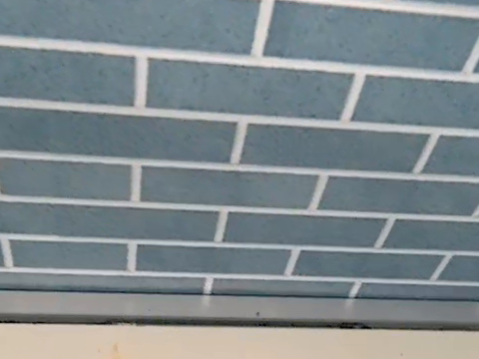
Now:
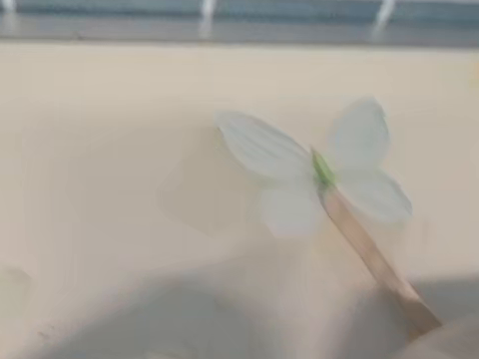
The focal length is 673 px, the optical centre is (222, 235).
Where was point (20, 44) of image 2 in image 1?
[222, 328]
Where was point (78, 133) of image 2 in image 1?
out of view
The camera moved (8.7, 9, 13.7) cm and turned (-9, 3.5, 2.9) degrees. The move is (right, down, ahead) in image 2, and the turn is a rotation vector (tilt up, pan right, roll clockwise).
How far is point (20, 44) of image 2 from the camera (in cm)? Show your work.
Same point in image 1: (222, 328)
Lens distortion: small, but non-square pixels can throw off triangulation
Estimated depth ~ 39.1 cm
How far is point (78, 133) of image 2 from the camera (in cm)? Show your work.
Same point in image 1: out of view, so can't triangulate
Estimated depth ~ 37.1 cm
